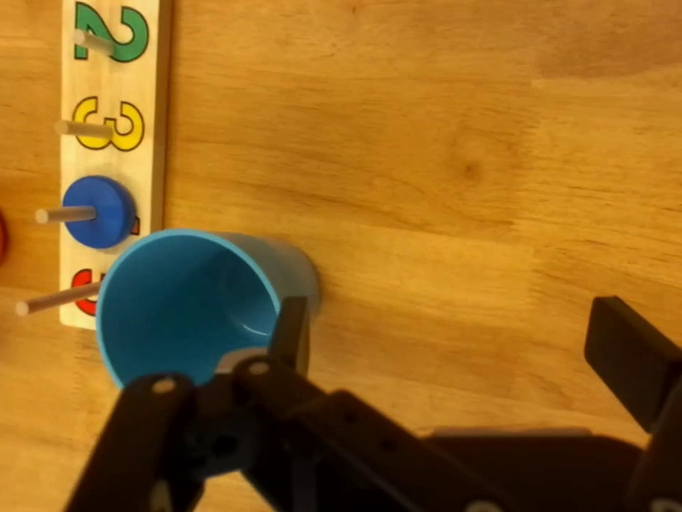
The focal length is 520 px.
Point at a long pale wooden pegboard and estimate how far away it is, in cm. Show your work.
Position in the image: (115, 163)
Edges: (62, 144), (165, 145)
Apparent span = √((165 − 62)² + (145 − 144)²) = 103 px
Actual span ≈ 5.6 cm
Depth = focal length × actual span / apparent span = 520 × 5.6 / 103 = 28.3 cm
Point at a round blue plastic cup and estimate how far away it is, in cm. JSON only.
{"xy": [186, 303], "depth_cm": 24.9}
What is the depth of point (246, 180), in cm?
27.0
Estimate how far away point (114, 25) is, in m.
0.26
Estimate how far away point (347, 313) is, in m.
0.27
